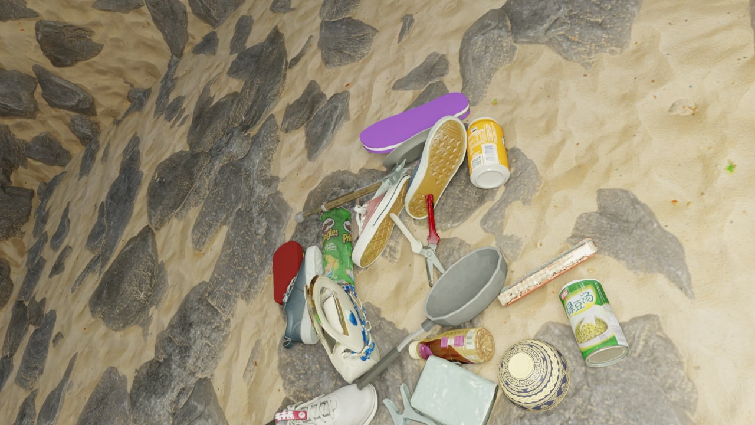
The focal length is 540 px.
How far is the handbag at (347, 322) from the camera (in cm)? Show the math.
Edges: (316, 275), (363, 374)
True size across the view ~ 21.3 cm
Size in the image = sqrt((363 - 316)**2 + (374 - 275)**2) = 110 px
Distance from the camera = focal length * true size / size in the image = 540 * 21.3 / 110 = 104.6 cm
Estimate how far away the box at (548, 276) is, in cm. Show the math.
Edges: (499, 301), (595, 243)
True size across the view ~ 19.2 cm
Size in the image = sqrt((595 - 499)**2 + (301 - 243)**2) = 112 px
Distance from the camera = focal length * true size / size in the image = 540 * 19.2 / 112 = 92.6 cm
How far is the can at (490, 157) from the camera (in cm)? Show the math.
Edges: (482, 117), (491, 188)
True size across the view ~ 14.9 cm
Size in the image = sqrt((491 - 482)**2 + (188 - 117)**2) = 72 px
Distance from the camera = focal length * true size / size in the image = 540 * 14.9 / 72 = 111.8 cm
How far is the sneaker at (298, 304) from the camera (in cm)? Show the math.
Edges: (309, 246), (303, 343)
True size across the view ~ 22.1 cm
Size in the image = sqrt((309 - 303)**2 + (343 - 246)**2) = 97 px
Distance from the camera = focal length * true size / size in the image = 540 * 22.1 / 97 = 123.0 cm
